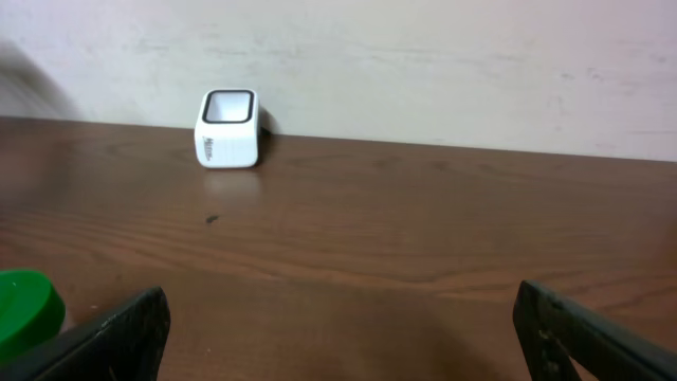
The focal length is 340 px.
[INFO] the cap located at x=32, y=303 sideways distance from gripper (mm; positive means right): -173
[INFO] forward distance from fingertips along the gripper's axis to the cap located at x=32, y=303 (mm): 76
